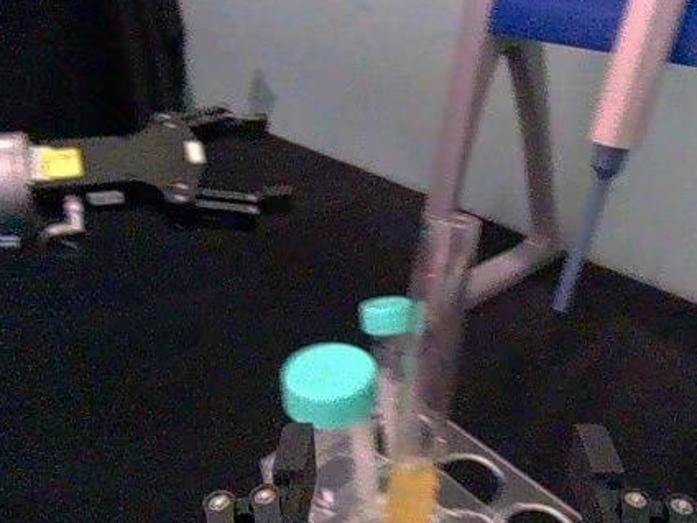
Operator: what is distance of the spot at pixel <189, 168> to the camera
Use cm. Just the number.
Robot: 41.2
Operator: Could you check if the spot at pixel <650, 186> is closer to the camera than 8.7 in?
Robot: No
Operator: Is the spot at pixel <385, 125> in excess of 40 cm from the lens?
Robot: Yes
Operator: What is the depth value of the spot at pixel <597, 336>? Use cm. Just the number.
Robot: 44.8
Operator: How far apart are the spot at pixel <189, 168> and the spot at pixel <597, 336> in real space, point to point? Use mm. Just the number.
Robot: 299
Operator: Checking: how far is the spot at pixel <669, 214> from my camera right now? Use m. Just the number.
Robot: 0.475
